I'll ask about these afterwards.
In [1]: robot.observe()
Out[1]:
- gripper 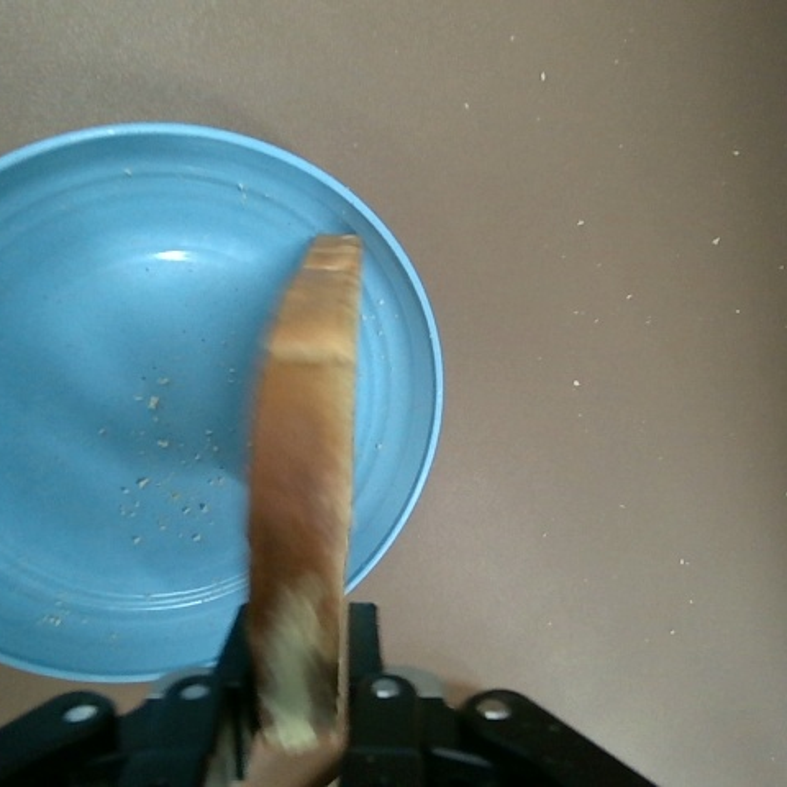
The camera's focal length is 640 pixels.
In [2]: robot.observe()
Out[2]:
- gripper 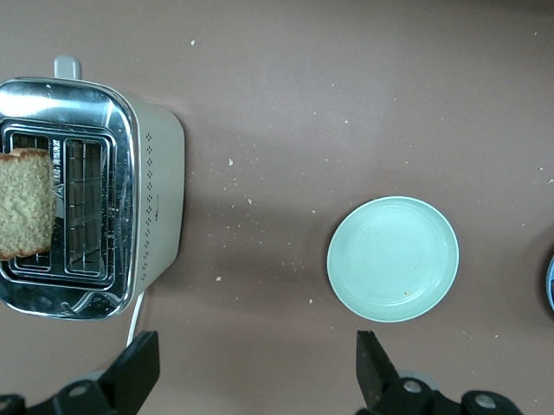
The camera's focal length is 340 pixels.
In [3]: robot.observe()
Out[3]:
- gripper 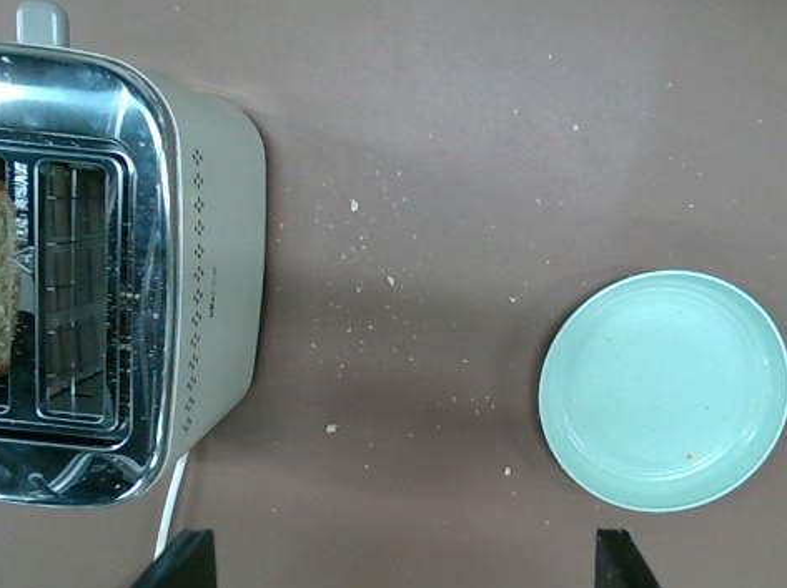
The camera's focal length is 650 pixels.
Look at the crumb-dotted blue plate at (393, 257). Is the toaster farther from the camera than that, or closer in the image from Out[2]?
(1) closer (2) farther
(1)
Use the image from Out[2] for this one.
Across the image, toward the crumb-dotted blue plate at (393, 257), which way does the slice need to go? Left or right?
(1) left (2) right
(2)
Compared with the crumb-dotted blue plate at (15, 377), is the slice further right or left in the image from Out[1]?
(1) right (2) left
(1)
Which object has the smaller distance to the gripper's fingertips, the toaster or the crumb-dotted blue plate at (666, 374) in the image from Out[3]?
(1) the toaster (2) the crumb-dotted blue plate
(1)
